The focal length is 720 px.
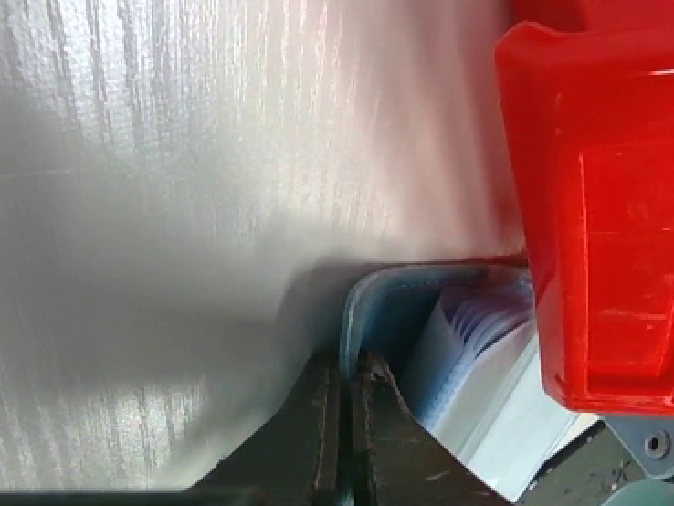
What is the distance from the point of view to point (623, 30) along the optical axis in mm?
90

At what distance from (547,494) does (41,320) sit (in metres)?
0.308

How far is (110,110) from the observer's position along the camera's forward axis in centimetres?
8.5

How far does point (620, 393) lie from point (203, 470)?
0.094 meters

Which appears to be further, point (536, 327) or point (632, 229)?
point (536, 327)

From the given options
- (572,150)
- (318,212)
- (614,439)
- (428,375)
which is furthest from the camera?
(614,439)

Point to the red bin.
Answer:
(627,203)

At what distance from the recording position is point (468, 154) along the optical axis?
14.1 cm

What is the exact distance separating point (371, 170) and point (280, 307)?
29mm

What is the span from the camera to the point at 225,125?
0.321 ft

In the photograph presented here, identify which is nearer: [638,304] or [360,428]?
[360,428]

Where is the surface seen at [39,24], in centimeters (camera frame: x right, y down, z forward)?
(-3.1, -2.4, 7.5)

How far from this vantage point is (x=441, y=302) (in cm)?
15.1

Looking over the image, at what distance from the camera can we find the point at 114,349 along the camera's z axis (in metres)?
0.107

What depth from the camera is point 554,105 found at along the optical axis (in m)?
0.093

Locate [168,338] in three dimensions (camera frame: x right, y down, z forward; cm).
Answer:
(-2.7, 1.4, 11.3)

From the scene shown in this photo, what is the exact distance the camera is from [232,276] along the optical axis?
0.379 ft

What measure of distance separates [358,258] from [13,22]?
7.7 cm
